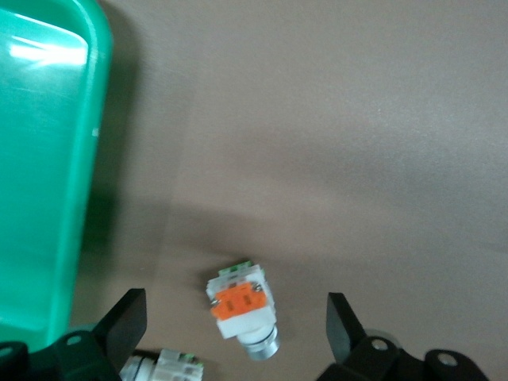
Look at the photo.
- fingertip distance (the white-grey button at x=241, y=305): 3.0 centimetres
